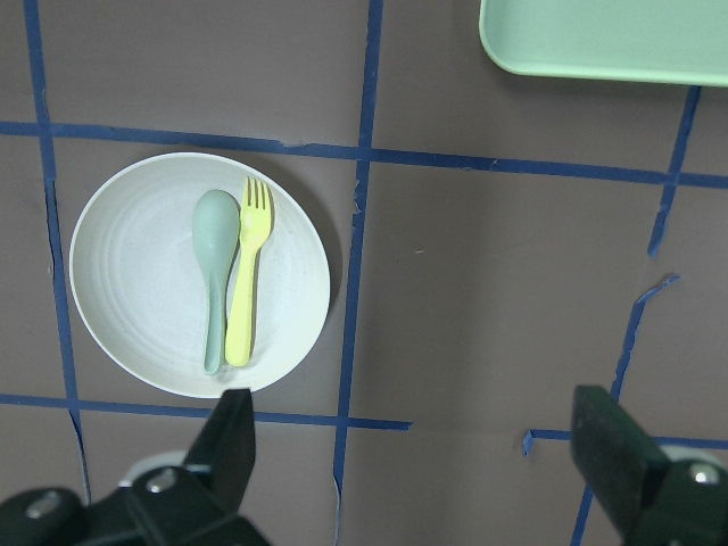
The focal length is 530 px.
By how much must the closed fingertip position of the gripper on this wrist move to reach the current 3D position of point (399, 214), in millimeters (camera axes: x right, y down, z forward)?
(9, -83, 258)

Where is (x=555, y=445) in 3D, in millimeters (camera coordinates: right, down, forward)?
(166, 159, 485)

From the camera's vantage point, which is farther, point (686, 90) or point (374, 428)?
point (374, 428)

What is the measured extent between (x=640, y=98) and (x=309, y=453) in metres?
0.400

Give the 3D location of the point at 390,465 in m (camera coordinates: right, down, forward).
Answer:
(0.016, 0.179, 0.490)

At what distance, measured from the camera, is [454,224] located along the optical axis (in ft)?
1.378

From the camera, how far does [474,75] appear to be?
385mm

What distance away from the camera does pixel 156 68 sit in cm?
38.2

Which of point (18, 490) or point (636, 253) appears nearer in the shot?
point (636, 253)

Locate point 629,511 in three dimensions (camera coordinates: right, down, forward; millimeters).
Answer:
(53, 50, 110)

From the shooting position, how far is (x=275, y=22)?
373 millimetres

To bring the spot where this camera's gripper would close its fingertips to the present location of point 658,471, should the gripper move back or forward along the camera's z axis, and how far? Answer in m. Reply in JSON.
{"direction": "back", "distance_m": 0.053}

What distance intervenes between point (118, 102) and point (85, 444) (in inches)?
11.97

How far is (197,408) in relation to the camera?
473 millimetres

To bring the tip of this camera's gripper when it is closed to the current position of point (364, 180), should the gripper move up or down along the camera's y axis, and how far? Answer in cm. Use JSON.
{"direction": "up", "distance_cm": 10.9}

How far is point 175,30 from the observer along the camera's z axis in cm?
37.4

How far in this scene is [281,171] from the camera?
16.05 inches

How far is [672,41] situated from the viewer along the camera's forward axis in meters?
0.376

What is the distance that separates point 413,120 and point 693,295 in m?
0.274

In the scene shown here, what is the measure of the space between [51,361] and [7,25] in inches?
10.41

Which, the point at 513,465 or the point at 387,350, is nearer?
the point at 387,350

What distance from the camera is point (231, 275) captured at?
430mm

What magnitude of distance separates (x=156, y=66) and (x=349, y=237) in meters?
0.187

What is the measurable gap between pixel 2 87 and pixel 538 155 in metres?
0.398

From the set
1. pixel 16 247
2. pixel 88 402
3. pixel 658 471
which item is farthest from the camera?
pixel 88 402

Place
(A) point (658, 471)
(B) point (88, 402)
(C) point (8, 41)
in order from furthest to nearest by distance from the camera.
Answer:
(B) point (88, 402), (C) point (8, 41), (A) point (658, 471)

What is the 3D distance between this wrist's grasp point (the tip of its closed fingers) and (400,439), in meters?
0.342
